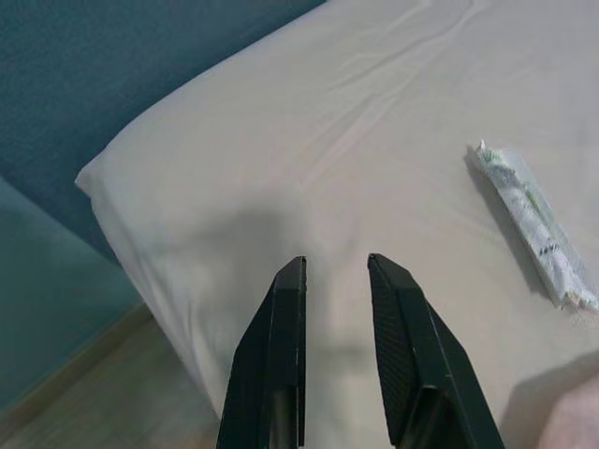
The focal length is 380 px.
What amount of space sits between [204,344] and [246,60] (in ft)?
0.876

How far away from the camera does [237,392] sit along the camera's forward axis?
0.220 feet

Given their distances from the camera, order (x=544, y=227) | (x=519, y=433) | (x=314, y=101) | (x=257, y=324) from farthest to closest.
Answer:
(x=314, y=101), (x=544, y=227), (x=519, y=433), (x=257, y=324)

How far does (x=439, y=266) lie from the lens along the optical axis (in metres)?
0.258

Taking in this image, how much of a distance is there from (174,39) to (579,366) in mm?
392

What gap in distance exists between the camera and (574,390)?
210 millimetres

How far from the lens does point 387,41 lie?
15.52 inches

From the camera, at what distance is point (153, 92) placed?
358mm

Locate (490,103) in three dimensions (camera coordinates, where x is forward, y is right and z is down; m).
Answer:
(0.347, 0.175, -0.106)

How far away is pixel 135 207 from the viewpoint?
0.289 m

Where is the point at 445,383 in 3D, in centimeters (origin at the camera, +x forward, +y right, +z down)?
(6.6, 2.6, 2.9)

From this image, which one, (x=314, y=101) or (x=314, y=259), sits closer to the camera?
(x=314, y=259)

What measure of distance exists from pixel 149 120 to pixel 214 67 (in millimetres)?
85

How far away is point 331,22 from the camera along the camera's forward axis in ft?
1.336

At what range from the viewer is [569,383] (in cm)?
21.7

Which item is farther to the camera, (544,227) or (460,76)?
(460,76)

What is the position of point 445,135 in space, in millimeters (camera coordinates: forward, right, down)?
(324, 124, -72)

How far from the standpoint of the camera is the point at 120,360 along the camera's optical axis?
833 millimetres

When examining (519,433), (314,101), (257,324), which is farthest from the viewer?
(314,101)

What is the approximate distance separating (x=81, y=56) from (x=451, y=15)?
377mm

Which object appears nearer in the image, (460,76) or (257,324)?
(257,324)

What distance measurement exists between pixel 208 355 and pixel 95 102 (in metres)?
0.239

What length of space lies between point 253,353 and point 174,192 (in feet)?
0.781
